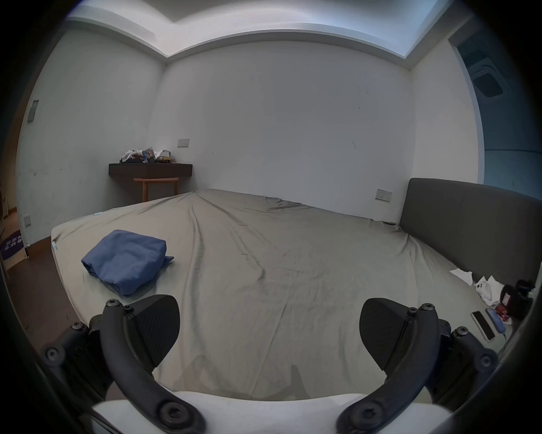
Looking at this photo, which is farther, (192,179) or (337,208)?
(192,179)

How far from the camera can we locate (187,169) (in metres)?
1.540

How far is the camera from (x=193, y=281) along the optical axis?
0.309 m

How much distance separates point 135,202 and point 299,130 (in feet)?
7.252

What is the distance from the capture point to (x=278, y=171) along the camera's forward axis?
1.450m

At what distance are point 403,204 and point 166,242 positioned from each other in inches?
73.25

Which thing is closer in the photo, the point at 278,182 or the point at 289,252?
the point at 289,252

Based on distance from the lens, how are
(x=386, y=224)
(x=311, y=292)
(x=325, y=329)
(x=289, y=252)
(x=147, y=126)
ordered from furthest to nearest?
(x=147, y=126) > (x=386, y=224) > (x=289, y=252) > (x=311, y=292) > (x=325, y=329)

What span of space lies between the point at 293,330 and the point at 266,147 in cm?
146.0

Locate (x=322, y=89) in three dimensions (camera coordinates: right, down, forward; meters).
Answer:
(0.485, -1.226, 1.169)

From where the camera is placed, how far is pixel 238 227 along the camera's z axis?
0.676m

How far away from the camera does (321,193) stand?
1.418 m

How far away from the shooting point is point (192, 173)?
1.624 metres

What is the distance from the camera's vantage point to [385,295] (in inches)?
13.13

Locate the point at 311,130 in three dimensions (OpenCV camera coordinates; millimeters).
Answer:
(364, -791, 1300)

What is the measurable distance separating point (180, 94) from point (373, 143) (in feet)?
7.467

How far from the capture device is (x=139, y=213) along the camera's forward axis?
61.5 cm

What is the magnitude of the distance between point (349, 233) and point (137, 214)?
3.619 ft

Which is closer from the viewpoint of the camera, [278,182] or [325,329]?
[325,329]

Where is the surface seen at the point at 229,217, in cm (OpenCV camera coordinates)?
(-21.0, -0.4, 79.0)

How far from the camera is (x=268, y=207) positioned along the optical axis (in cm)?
113.0

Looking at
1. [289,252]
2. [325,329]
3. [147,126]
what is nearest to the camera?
[325,329]

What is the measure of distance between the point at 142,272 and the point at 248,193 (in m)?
1.359
